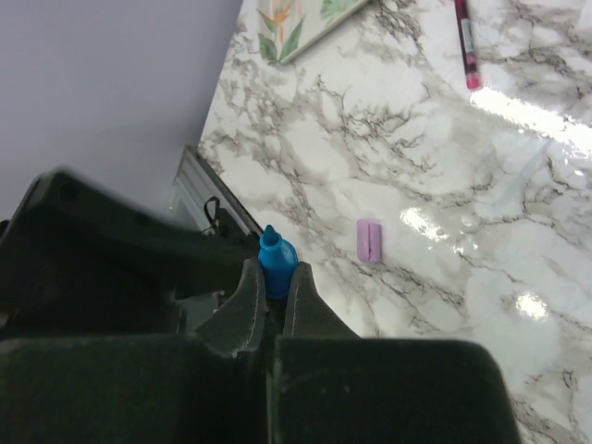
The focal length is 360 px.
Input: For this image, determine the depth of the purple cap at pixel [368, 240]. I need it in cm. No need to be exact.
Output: 36 centimetres
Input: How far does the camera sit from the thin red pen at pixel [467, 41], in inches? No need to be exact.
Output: 12 inches
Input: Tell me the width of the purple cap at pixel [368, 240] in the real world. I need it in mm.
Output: 25 millimetres
